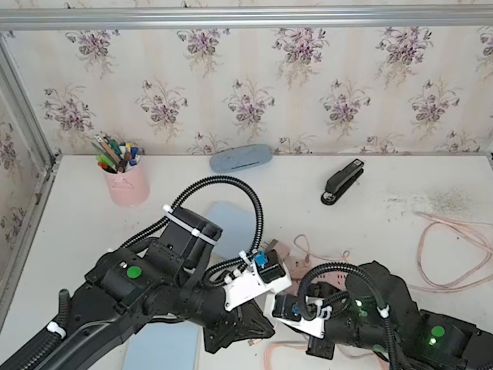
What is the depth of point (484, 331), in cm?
55.3
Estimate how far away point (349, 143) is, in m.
1.242
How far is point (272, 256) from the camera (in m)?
0.603
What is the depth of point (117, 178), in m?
1.041
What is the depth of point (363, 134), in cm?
122.7
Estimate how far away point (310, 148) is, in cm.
125.0
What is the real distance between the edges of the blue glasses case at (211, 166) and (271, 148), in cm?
15.7
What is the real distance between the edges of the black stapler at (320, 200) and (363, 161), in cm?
14.9
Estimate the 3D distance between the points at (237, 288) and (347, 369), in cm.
37.7
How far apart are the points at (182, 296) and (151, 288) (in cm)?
9.0
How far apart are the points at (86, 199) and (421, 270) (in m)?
0.770
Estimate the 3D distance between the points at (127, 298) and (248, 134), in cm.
77.8
